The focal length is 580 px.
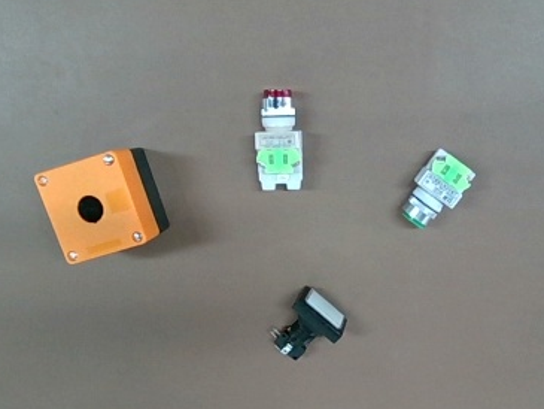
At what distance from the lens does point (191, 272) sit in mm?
536

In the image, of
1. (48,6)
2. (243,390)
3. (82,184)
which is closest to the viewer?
(82,184)

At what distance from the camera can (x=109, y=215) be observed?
0.469 m

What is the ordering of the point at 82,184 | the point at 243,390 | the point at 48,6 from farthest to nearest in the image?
the point at 243,390 > the point at 48,6 > the point at 82,184

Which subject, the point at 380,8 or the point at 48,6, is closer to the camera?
the point at 380,8

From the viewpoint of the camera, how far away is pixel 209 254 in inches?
20.92

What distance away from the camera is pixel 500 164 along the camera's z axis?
0.485 meters

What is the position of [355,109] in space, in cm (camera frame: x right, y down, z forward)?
(7.1, -8.0, 49.4)

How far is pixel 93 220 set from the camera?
1.567ft

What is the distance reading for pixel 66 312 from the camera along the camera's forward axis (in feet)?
1.831

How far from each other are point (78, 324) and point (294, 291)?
21.0 centimetres

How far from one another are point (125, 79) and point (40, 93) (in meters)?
0.077

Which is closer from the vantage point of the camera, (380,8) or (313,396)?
(380,8)

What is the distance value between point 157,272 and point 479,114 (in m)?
0.318

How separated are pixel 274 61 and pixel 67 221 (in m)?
0.213

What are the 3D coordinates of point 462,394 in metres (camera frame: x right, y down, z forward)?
(0.181, 0.180, 0.522)

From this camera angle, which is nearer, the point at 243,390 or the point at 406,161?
the point at 406,161

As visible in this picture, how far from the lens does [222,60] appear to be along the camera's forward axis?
502mm

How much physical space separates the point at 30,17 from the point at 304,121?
248 millimetres

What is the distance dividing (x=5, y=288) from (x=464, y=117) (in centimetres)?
44.9

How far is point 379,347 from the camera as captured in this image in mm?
524

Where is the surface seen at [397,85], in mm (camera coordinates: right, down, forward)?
(105, -99, 486)

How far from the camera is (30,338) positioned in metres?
0.568
